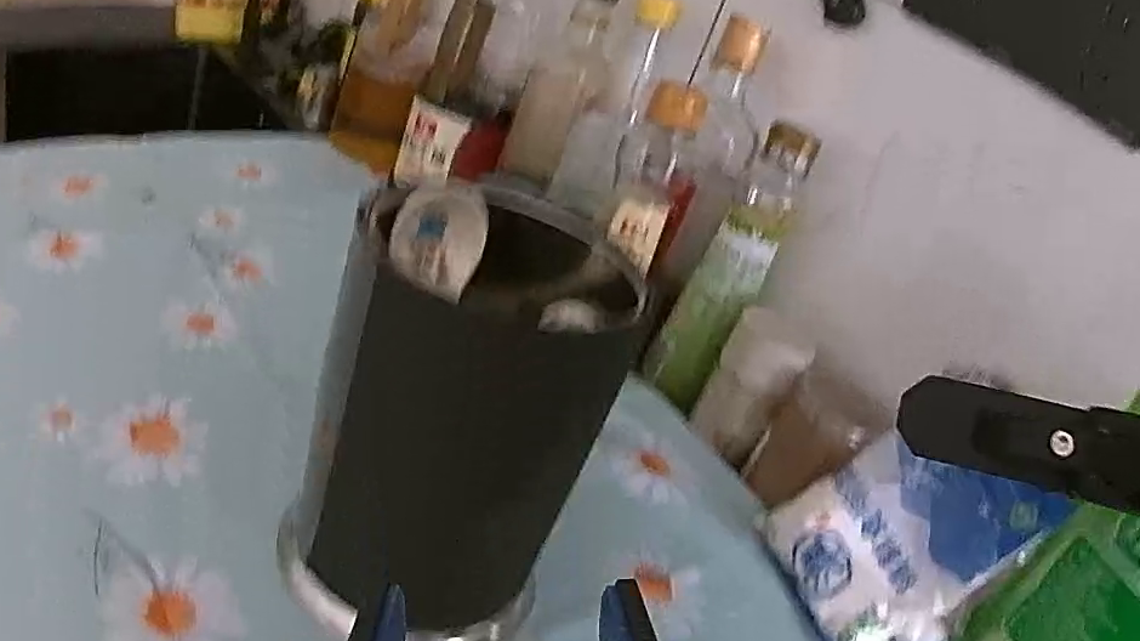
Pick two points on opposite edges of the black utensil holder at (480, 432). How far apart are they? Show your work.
True size ~ 18.1 cm
Edges: (346, 608), (540, 197)
Size in the image = sqrt((540 - 346)**2 + (608 - 197)**2) = 454 px
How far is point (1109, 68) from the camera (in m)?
0.277
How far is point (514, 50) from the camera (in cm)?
55.6
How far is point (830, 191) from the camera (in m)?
0.447
